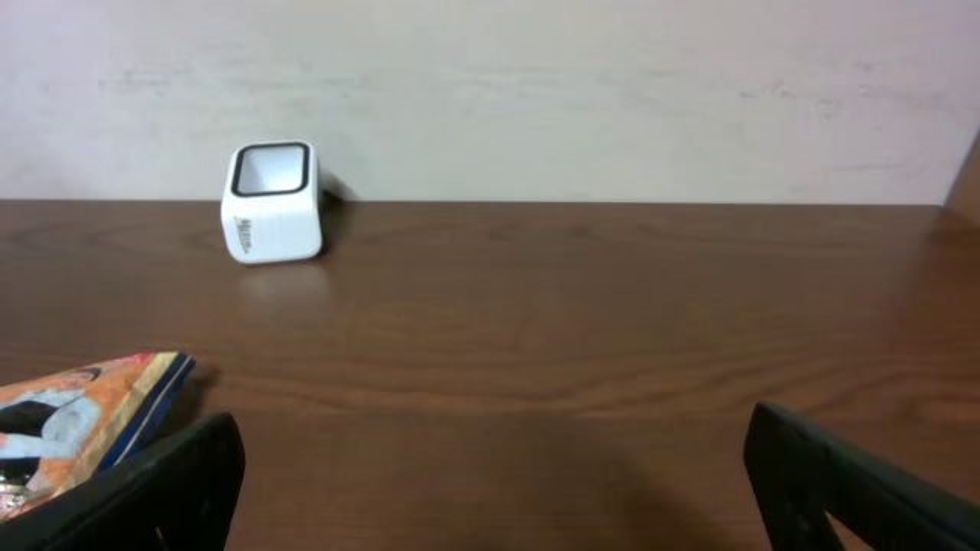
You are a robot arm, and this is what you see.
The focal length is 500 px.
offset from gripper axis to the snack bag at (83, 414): Left by 204 mm, down by 97 mm
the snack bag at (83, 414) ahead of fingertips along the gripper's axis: 123 mm
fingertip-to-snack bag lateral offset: Left by 204 mm
